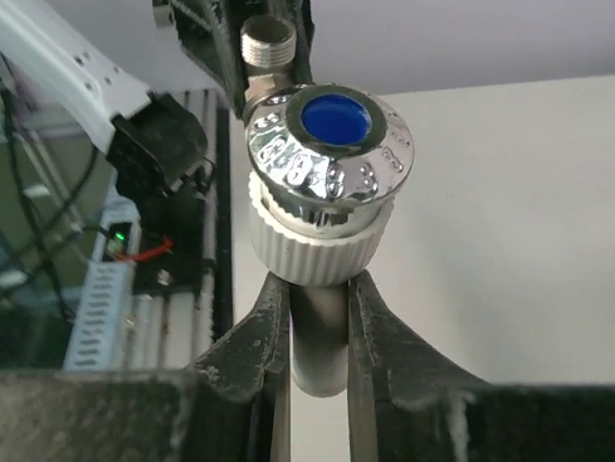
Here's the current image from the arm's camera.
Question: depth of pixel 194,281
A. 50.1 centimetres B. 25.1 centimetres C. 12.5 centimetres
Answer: A

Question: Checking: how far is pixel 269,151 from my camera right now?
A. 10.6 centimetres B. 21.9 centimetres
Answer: A

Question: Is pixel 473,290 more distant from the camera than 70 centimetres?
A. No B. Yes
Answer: A

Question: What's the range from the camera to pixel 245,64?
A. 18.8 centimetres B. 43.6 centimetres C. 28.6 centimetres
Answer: A

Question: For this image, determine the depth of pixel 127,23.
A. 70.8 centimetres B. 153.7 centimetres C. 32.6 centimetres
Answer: A

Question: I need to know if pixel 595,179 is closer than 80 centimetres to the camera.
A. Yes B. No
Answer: A

